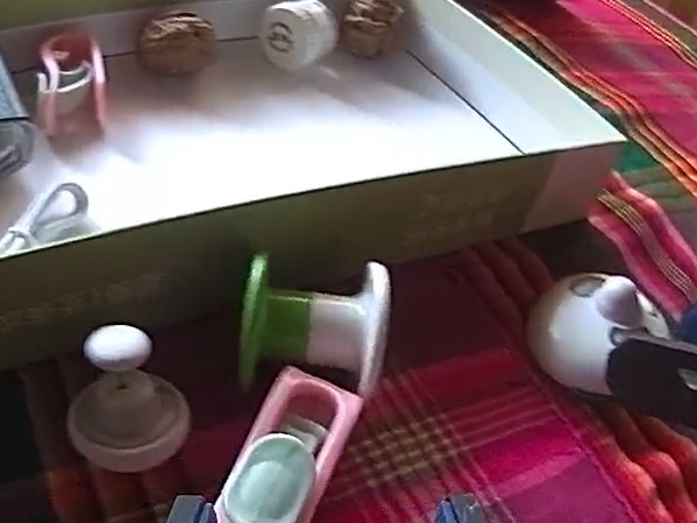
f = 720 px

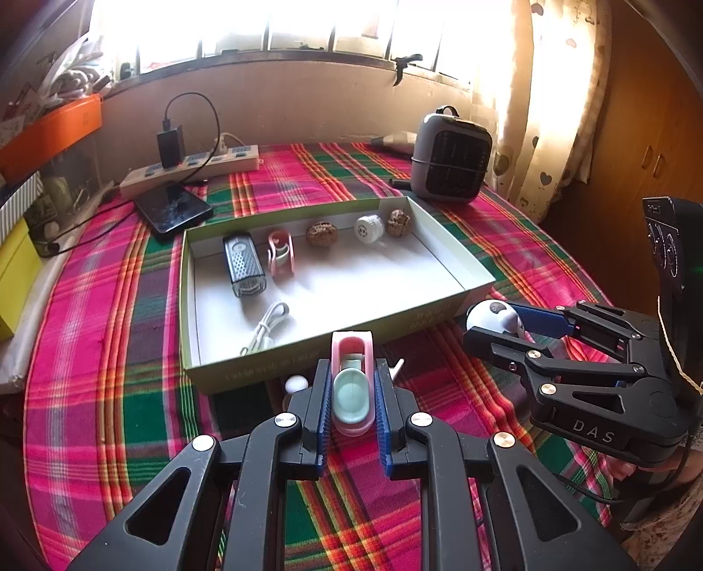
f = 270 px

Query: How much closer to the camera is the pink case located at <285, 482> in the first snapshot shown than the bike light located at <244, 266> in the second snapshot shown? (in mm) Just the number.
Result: 68
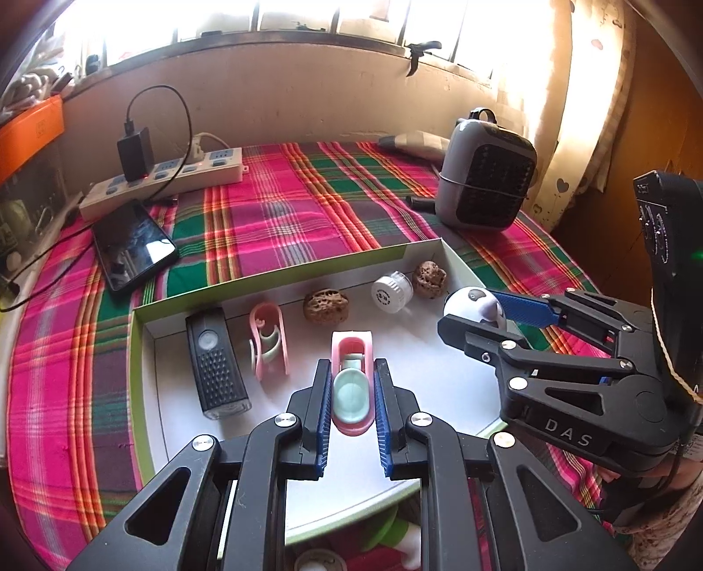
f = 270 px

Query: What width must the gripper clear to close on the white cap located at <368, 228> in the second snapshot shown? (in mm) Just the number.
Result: 32
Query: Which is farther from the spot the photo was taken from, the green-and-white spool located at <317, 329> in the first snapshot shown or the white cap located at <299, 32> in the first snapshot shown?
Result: white cap
